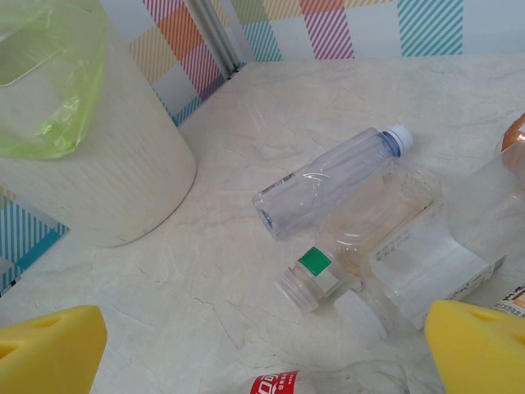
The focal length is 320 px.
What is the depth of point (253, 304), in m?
0.322
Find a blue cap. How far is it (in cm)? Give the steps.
Pixel: (400, 139)
Endpoints: (393, 126), (407, 150)
Size in pixels = sqrt((407 - 393)^2 + (150 - 126)^2) = 28 px
Physical size: about 3.1 cm
Depth = focal length * physical size / size in pixels = 320 * 3.1 / 28 = 35.4 cm
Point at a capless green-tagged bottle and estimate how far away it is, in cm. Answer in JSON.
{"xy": [316, 275], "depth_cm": 26.5}
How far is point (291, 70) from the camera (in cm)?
63.4
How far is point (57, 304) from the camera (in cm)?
44.8
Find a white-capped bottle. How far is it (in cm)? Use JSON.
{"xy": [427, 263], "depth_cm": 25.5}
